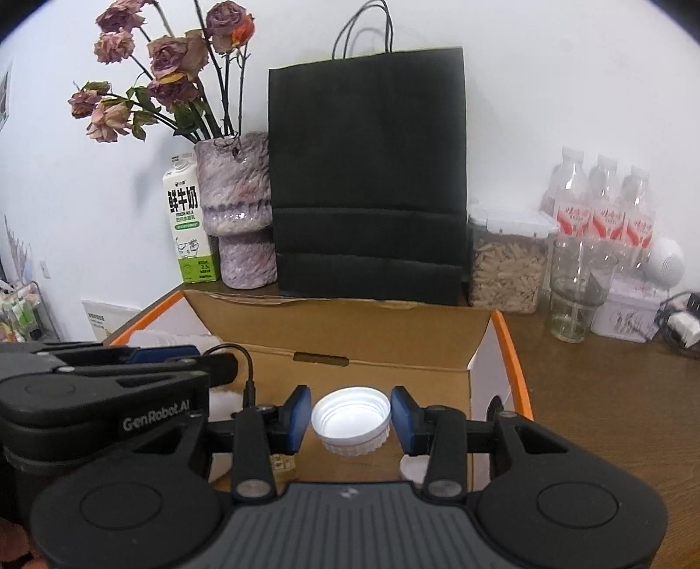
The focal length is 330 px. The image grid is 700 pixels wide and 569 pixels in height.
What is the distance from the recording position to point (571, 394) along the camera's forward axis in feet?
0.846

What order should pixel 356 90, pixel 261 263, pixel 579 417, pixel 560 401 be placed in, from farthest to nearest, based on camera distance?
pixel 261 263 → pixel 356 90 → pixel 560 401 → pixel 579 417

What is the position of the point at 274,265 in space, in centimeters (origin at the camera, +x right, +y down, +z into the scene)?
(-12.3, -8.2, 50.7)

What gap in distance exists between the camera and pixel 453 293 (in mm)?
394

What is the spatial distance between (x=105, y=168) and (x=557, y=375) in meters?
1.028

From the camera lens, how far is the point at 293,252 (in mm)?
440

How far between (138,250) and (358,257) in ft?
2.092

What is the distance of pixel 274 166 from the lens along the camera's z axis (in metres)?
0.390

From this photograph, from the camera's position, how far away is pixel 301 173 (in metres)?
0.386

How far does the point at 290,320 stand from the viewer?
31.9 centimetres

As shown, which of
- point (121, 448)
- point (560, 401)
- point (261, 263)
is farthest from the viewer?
point (261, 263)

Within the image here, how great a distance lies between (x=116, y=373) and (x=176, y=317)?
0.815 feet

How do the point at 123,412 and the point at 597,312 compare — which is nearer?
the point at 123,412

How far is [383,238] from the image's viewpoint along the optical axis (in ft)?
1.293

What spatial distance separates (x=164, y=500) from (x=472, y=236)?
15.43 inches

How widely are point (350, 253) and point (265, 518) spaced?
0.389 metres

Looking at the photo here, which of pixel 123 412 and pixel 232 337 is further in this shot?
pixel 232 337

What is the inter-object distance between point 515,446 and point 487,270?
34.6cm

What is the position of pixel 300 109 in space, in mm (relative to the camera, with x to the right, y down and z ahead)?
(-64, -260, 346)

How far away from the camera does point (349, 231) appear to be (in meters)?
0.403

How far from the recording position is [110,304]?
0.861m

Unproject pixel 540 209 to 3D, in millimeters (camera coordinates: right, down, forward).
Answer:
(284, -159, 409)

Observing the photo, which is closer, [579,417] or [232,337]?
[579,417]
